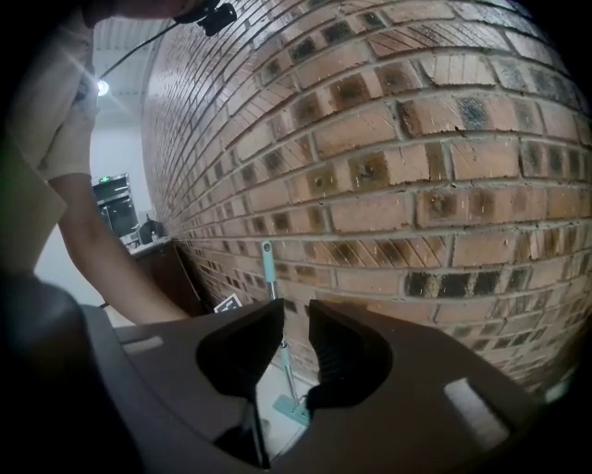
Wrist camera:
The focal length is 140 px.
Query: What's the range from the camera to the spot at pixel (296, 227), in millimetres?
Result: The camera is 269 mm from the spot at pixel (296, 227).
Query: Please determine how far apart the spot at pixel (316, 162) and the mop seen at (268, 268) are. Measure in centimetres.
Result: Close to 29 cm.
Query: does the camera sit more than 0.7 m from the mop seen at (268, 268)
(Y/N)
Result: N.
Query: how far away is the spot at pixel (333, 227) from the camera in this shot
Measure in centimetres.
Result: The spot at pixel (333, 227) sits about 23 cm away.
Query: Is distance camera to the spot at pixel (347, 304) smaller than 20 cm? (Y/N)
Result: N.
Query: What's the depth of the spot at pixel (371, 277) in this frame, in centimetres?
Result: Around 22 cm.
